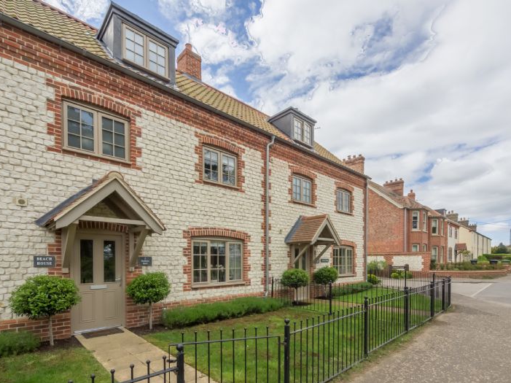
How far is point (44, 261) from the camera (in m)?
4.349
